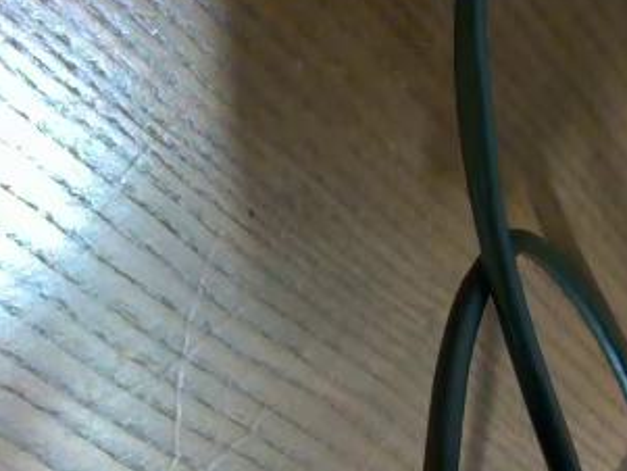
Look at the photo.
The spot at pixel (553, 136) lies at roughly 4.9 in from the camera.
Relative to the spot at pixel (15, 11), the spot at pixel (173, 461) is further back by 1.4 in.
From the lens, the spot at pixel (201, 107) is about 4.7 in away.
